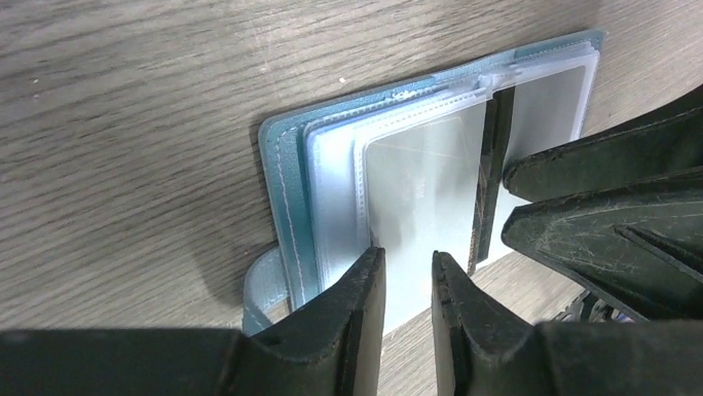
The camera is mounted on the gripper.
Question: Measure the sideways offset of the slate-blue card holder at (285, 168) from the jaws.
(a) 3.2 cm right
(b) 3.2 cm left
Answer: b

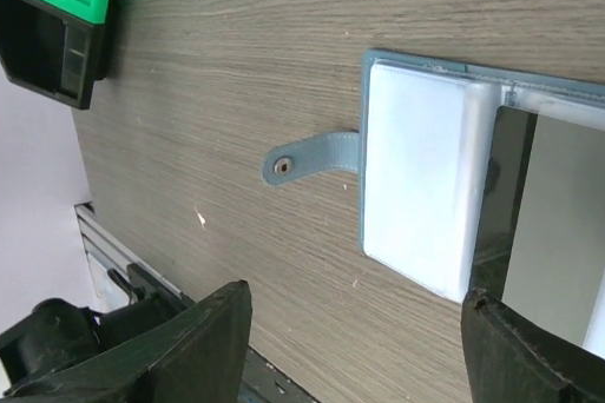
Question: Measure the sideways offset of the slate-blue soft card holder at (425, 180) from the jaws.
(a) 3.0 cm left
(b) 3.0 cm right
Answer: b

